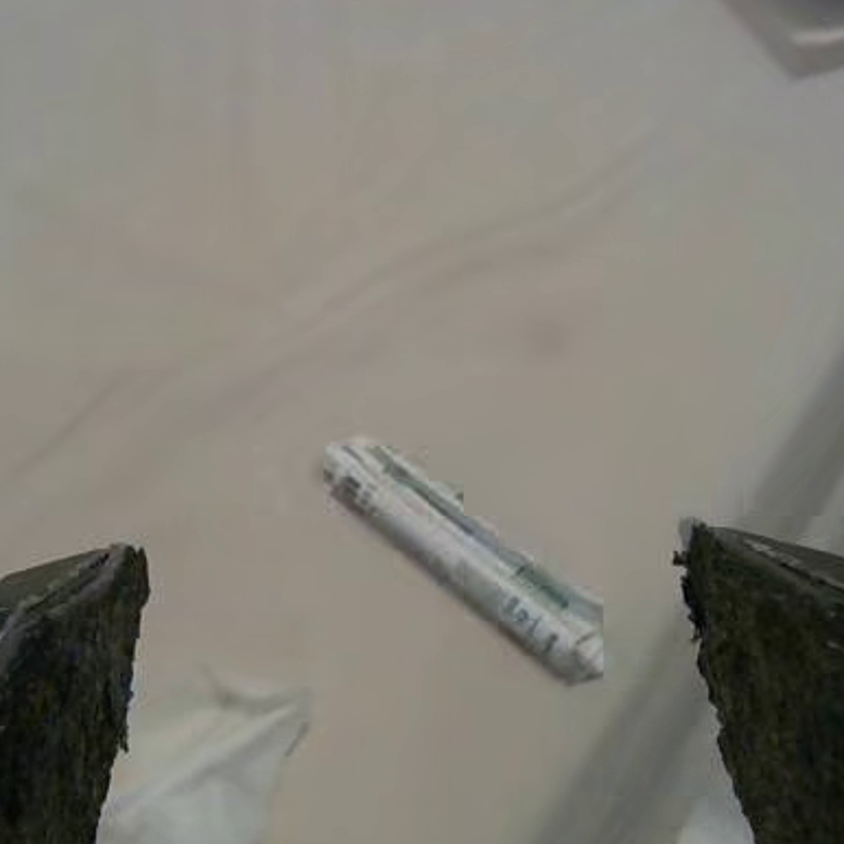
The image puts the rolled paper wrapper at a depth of 37.9 cm.
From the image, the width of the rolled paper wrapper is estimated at 2.9 cm.
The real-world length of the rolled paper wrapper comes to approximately 15.4 cm.
